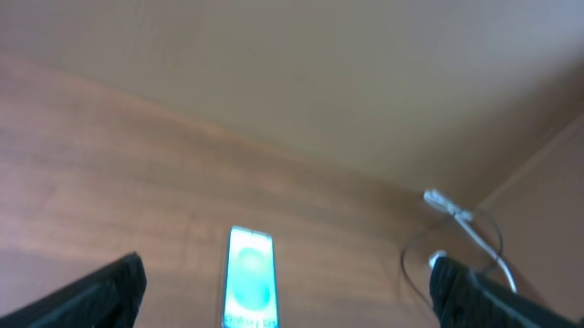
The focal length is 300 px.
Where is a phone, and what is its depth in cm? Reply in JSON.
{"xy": [250, 297], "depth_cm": 36.3}
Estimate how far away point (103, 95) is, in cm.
54.4
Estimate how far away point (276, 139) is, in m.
0.72
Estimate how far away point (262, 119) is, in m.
0.68
